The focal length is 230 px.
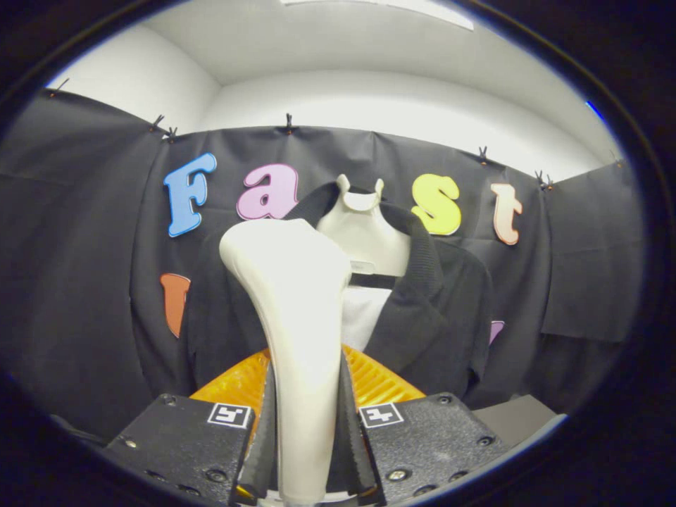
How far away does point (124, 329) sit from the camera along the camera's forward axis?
22.95 inches

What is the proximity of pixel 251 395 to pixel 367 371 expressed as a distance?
58 millimetres

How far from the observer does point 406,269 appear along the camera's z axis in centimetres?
23.9

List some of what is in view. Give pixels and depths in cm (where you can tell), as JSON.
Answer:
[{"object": "white hanger form", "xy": [363, 239]}, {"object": "garment steamer", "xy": [294, 310]}, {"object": "dark jacket", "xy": [439, 317], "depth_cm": 21.4}]

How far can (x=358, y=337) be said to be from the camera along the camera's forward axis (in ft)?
0.721

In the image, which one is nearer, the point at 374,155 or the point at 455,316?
the point at 455,316

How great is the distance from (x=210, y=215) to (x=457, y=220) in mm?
840

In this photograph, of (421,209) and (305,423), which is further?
(421,209)

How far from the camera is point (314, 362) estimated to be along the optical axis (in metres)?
0.101

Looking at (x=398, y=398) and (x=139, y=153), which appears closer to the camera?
(x=398, y=398)

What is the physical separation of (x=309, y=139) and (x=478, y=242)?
0.711 m

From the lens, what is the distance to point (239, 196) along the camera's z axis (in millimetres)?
703

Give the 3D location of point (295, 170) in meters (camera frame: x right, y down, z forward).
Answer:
(-0.132, -0.314, 0.700)

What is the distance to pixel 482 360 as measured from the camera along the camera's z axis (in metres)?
0.207

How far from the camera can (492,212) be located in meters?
0.698

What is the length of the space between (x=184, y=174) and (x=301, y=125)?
515 millimetres

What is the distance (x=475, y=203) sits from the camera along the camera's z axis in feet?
2.328

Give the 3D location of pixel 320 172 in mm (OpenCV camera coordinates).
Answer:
(-52, -301, 700)
